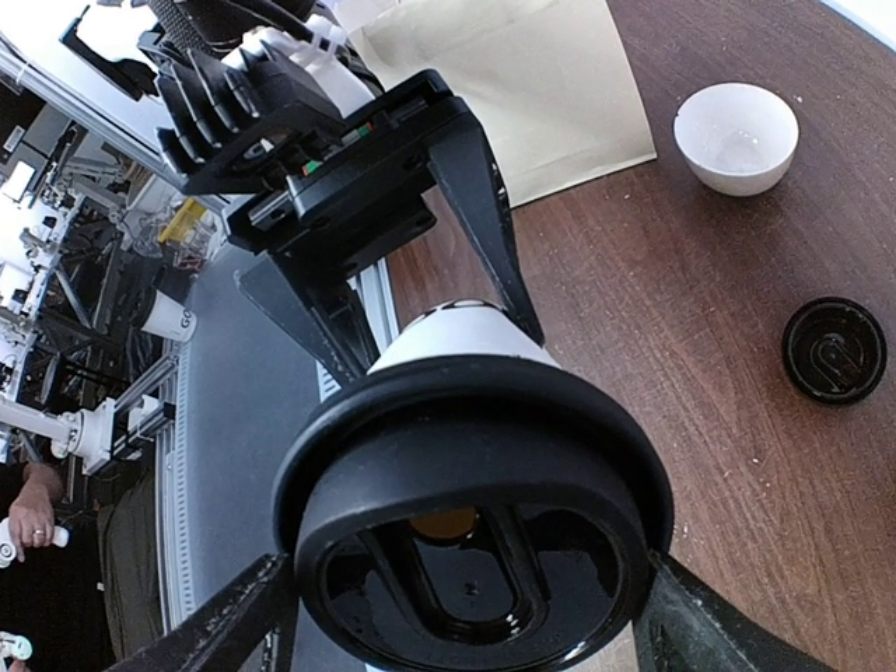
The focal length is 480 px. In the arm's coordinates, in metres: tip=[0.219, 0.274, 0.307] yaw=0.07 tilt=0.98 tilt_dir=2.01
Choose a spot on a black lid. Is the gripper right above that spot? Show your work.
Black lid: at (835, 343)
Going straight down, the gripper lands at: (462, 586)
Offset right in the picture ≈ 0.181 m
Offset up in the picture ≈ 0.129 m
Picture right, in the arm's axes = (cos(yaw), sin(yaw)) = (cos(0.07), sin(0.07)) = (0.998, 0.070)
Picture up, in the arm's axes = (-sin(yaw), cos(yaw)) = (-0.070, 0.998)
Move = offset right × picture right + offset up × picture up = 0.181 × (0.998, 0.070) + 0.129 × (-0.070, 0.998) = (0.172, 0.141) m
Target = tip + move = (0.219, 0.274) + (0.172, 0.141) = (0.391, 0.415) m
Length of the move = √(0.172² + 0.141²) = 0.222 m
Lined up (within 0.02 m)? 0.222 ≥ 0.02, so no
